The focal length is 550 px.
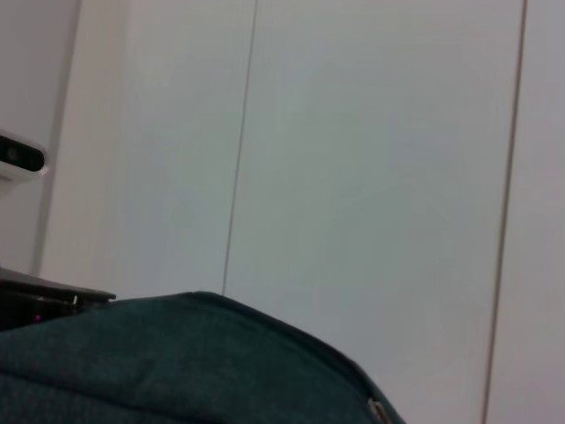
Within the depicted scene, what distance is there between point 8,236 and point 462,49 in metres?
1.144

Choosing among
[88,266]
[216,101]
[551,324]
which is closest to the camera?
[551,324]

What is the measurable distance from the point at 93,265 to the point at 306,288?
1.896 feet

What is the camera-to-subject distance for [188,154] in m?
0.836

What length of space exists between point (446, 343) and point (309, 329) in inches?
6.41

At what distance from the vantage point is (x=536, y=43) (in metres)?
0.458

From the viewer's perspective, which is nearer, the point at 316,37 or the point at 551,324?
the point at 551,324

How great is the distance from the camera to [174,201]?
2.789ft

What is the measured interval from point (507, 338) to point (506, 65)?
22.9cm

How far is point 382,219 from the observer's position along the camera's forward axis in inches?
21.55

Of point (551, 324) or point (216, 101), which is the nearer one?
point (551, 324)

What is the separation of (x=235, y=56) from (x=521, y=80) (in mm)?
418

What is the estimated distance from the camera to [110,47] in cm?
110.6

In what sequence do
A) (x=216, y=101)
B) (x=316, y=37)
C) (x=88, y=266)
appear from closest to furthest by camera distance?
(x=316, y=37)
(x=216, y=101)
(x=88, y=266)

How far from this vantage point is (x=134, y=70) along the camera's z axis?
1010 mm

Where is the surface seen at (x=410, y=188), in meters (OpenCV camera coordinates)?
(0.122, -0.022, 0.529)

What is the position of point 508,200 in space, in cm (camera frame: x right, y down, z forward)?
(18.8, -0.9, 46.1)

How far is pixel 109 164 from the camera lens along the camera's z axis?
3.439ft

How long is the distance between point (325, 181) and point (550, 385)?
0.297 meters

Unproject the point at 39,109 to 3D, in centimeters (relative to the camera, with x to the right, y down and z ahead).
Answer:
(-57.1, -24.2, 131.7)

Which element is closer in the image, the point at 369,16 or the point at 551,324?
the point at 551,324

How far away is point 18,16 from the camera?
4.204 ft

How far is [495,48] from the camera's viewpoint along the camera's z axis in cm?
48.3
